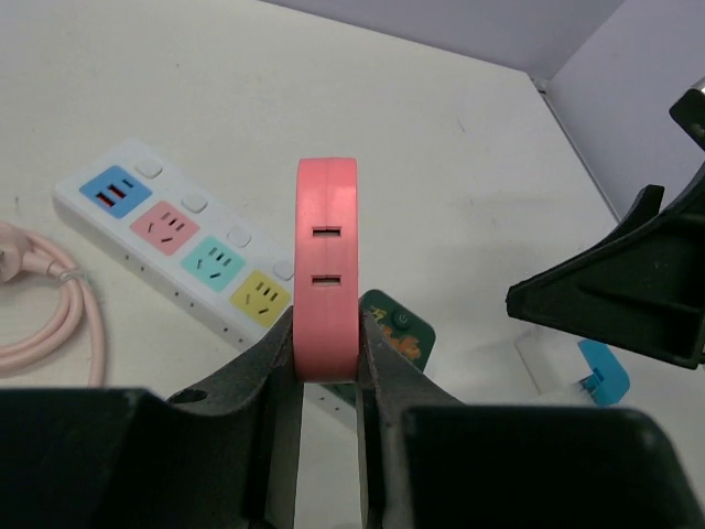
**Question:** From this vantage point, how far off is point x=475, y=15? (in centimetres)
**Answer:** The camera is 64.0 cm from point x=475, y=15.

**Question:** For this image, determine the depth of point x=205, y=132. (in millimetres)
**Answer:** Around 395 mm.

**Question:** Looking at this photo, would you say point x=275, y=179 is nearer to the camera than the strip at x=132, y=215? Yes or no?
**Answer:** no

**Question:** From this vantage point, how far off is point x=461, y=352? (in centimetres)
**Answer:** The depth is 40.0 cm.

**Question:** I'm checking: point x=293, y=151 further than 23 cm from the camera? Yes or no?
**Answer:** yes

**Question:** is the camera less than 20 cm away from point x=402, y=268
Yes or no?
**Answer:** no

